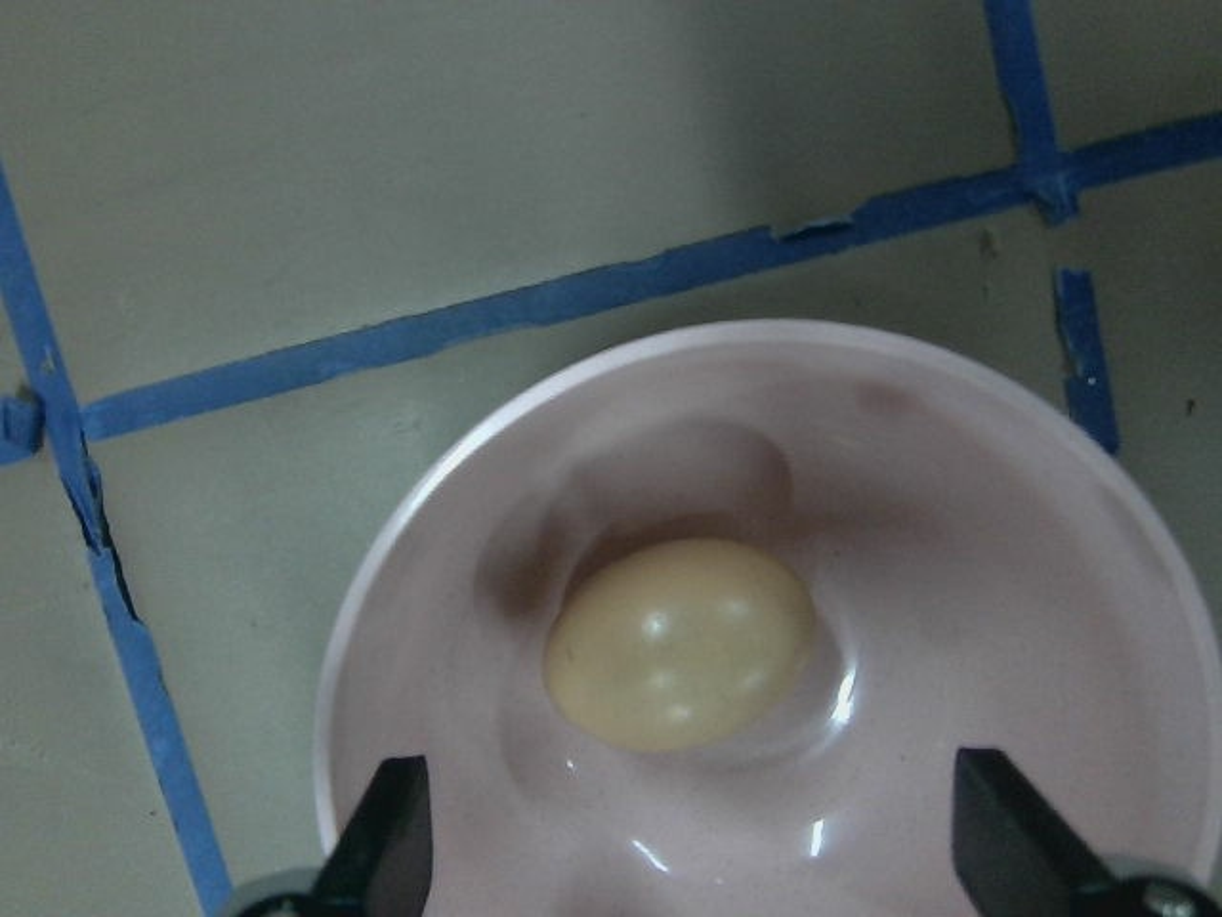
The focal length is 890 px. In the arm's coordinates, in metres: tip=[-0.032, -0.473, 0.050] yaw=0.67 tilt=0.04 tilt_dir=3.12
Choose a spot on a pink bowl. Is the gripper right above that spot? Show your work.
Pink bowl: pixel (1007, 597)
Spot straight below the gripper: (681, 738)
Error right in the image ≈ 0.067 m
Error up in the image ≈ 0.028 m
Image right, in the arm's axes = (cos(yaw), sin(yaw)) = (cos(0.67), sin(0.67)) = (0.784, 0.621)
Image up, in the arm's axes = (-sin(yaw), cos(yaw)) = (-0.621, 0.784)
Move = error right * image right + error up * image up = 0.067 * (0.784, 0.621) + 0.028 * (-0.621, 0.784) = (0.035, 0.064) m
New position = tip + move = (-0.032, -0.473) + (0.035, 0.064) = (0.003, -0.409) m
Length of the move = sqrt(0.035^2 + 0.064^2) = 0.073 m
Lined up (within 0.02 m)? 0.073 >= 0.02, so no
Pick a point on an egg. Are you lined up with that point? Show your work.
Egg: pixel (684, 639)
Spot straight below the gripper: (681, 738)
Error right in the image ≈ 0.002 m
Error up in the image ≈ 0.020 m
Image right, in the arm's axes = (cos(yaw), sin(yaw)) = (cos(0.67), sin(0.67)) = (0.784, 0.621)
Image up, in the arm's axes = (-sin(yaw), cos(yaw)) = (-0.621, 0.784)
Move = error right * image right + error up * image up = 0.002 * (0.784, 0.621) + 0.020 * (-0.621, 0.784) = (-0.011, 0.017) m
New position = tip + move = (-0.032, -0.473) + (-0.011, 0.017) = (-0.043, -0.456) m
Length of the move = sqrt((-0.011)^2 + 0.017^2) = 0.02025 m
Lined up (within 0.02 m)? 0.02025 >= 0.02, so no
